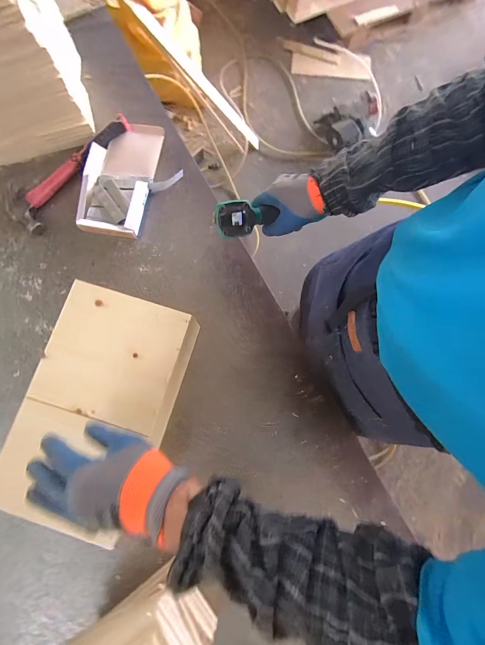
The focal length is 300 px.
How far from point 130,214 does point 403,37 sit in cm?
216.6

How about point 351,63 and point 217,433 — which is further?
point 351,63

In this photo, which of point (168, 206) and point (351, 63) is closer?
point (168, 206)

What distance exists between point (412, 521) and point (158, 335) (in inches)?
58.78

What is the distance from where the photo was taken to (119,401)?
1.477 feet

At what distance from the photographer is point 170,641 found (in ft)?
1.205

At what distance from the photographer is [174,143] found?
689 mm

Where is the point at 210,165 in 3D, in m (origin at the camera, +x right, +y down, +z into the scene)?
(-0.171, -0.801, 1.506)

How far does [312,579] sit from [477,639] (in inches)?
4.24

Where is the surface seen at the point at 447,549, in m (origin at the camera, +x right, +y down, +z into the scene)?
(0.829, 0.928, 1.292)

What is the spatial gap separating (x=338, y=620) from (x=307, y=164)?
171.4 cm

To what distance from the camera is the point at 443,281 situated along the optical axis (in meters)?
0.283

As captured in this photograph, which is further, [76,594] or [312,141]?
[312,141]

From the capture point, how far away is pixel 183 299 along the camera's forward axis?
1.998ft

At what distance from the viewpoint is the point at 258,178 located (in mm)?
1543

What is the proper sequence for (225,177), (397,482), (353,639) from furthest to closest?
(225,177), (397,482), (353,639)

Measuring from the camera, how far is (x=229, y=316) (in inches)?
23.88

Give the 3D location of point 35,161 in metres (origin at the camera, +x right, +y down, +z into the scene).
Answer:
(-0.473, -0.366, 0.651)

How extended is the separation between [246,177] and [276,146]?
226 mm

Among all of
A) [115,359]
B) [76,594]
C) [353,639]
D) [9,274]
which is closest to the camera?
[353,639]

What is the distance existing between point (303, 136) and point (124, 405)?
1.615 metres

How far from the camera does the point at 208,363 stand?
575 millimetres

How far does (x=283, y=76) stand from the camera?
63.35 inches
